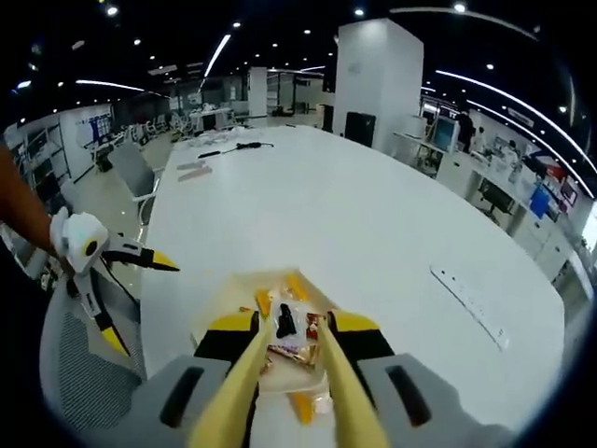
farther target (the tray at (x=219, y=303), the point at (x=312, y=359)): the tray at (x=219, y=303)
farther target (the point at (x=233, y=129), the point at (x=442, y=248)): the point at (x=233, y=129)
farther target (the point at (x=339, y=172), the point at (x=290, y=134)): the point at (x=290, y=134)
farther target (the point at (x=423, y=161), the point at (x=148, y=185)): the point at (x=423, y=161)
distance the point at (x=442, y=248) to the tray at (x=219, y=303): 54cm
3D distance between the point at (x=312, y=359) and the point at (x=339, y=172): 69cm
